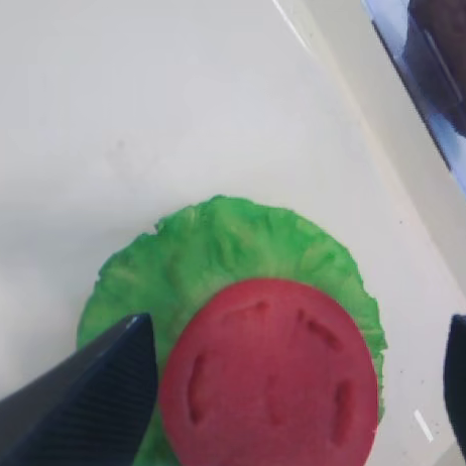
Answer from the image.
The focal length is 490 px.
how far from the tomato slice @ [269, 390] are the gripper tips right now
about 56 mm
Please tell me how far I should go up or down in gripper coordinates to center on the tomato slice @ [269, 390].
45 mm down
